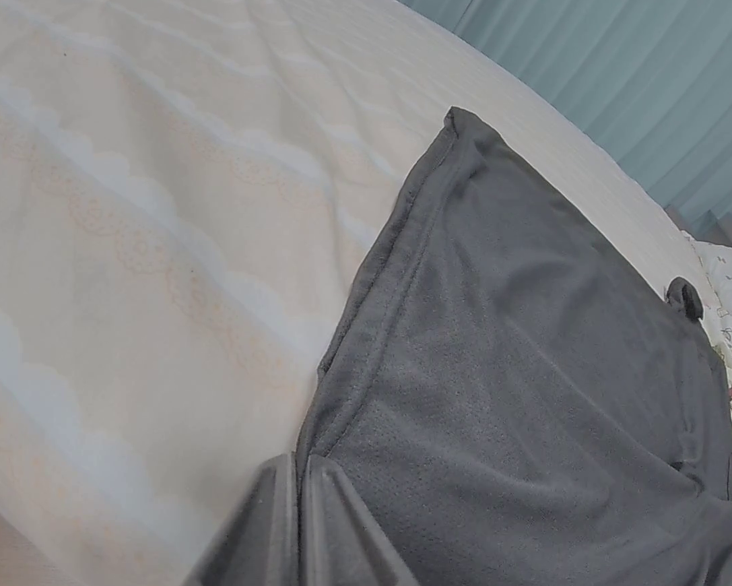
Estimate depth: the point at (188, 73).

About 7.4 inches.

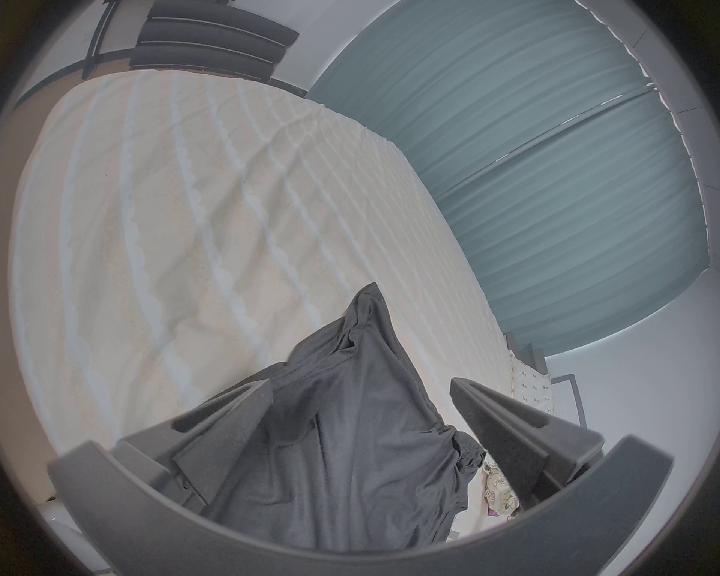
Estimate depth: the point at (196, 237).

About 6.3 inches.

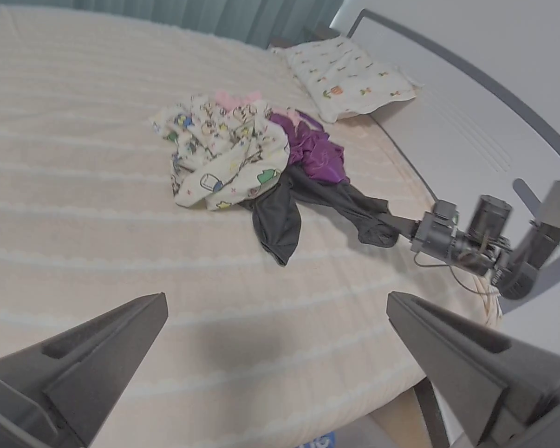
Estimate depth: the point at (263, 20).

About 47.5 inches.

